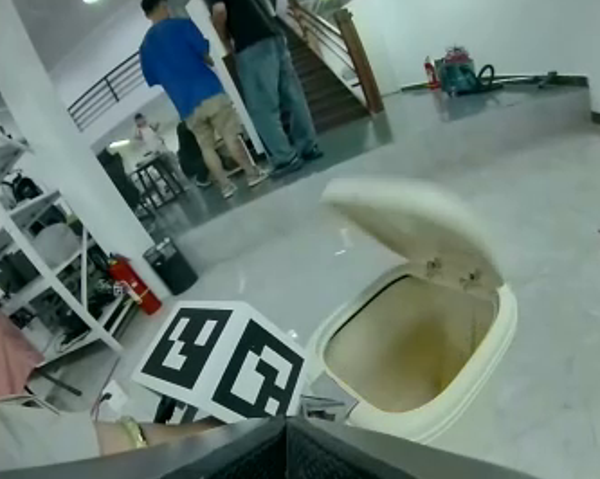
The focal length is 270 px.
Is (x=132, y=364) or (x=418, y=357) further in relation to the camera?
(x=132, y=364)

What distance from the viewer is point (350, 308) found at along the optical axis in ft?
1.31

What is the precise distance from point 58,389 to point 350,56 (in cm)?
417.2

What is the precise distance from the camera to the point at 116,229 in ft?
4.95

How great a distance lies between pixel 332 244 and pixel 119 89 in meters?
7.47

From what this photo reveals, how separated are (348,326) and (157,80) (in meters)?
2.11

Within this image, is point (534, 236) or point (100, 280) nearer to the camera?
point (534, 236)

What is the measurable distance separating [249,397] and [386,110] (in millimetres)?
3314

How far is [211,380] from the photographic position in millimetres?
119

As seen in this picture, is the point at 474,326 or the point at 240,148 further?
the point at 240,148

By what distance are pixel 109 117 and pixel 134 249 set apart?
667.7 centimetres

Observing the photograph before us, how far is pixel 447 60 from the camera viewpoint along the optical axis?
2378mm

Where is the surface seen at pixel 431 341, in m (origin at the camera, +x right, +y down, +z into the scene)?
(0.272, 0.201, 0.501)

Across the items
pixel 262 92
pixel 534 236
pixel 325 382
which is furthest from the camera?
pixel 262 92

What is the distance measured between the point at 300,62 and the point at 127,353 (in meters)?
4.52

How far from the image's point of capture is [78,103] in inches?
226.43

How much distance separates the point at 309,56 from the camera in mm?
4096

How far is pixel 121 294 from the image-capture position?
1613 mm

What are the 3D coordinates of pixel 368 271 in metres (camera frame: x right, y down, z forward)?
(0.282, 0.125, 1.100)

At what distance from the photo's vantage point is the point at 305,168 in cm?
186.3

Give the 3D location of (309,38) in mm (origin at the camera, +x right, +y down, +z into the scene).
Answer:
(167, -3442, 4269)

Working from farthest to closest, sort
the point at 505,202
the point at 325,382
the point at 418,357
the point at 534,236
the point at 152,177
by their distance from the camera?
1. the point at 152,177
2. the point at 505,202
3. the point at 534,236
4. the point at 418,357
5. the point at 325,382

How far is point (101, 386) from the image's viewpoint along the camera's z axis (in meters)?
1.12
